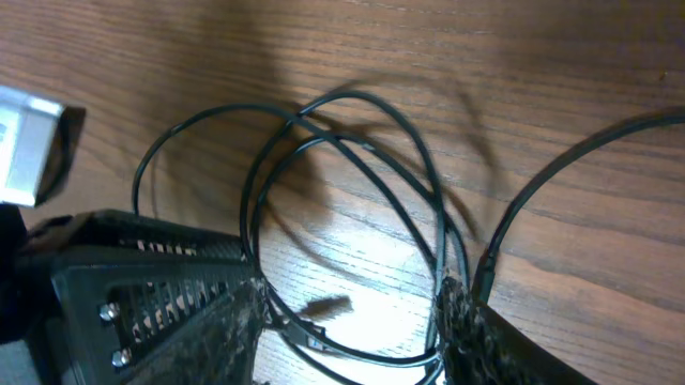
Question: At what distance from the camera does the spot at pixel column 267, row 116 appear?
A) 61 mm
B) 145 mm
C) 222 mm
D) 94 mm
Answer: C) 222 mm

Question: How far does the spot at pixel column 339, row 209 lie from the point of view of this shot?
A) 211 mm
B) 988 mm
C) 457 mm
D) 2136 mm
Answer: A) 211 mm

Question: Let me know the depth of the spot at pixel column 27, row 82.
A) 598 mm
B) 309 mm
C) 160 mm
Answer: B) 309 mm

